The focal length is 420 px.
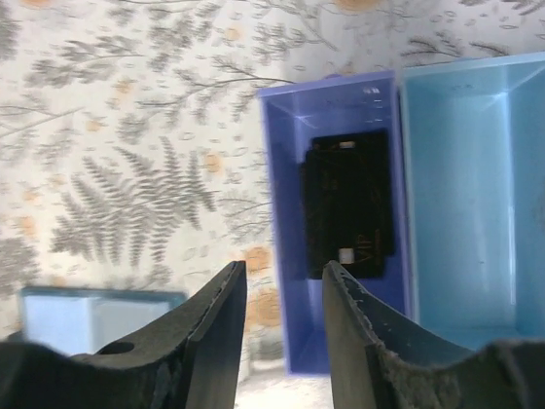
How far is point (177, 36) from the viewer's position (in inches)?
12.86

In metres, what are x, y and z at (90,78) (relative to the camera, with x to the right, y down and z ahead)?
(-0.148, -0.102, 0.347)

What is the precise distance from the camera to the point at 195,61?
1.064 feet

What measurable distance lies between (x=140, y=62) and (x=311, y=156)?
156mm

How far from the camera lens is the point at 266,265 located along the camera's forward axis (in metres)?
0.32

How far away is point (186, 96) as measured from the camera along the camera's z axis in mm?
328

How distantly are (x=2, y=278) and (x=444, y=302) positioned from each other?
1.233ft

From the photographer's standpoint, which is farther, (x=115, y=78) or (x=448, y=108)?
(x=115, y=78)

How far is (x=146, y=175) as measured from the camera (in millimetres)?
340

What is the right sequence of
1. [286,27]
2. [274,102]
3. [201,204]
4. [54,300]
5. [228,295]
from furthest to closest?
[54,300] > [201,204] > [286,27] > [274,102] > [228,295]

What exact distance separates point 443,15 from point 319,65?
0.287 ft

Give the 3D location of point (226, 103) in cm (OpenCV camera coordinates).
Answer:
(-3.5, -7.5, 32.0)

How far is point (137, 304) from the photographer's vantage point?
33.8cm

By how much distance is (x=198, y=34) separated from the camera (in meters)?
0.32

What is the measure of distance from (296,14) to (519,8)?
0.15m

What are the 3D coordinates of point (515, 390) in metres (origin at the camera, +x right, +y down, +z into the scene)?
(0.018, 0.014, 0.030)

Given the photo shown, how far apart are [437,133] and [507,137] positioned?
0.04m

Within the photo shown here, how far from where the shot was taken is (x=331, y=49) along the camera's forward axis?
0.978ft

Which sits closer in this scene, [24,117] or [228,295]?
[228,295]

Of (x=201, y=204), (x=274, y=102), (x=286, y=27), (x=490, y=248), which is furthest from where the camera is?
(x=201, y=204)

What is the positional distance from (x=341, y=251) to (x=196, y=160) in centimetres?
13.1

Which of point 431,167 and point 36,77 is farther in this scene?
point 36,77

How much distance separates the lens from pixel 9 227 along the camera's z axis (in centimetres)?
37.7
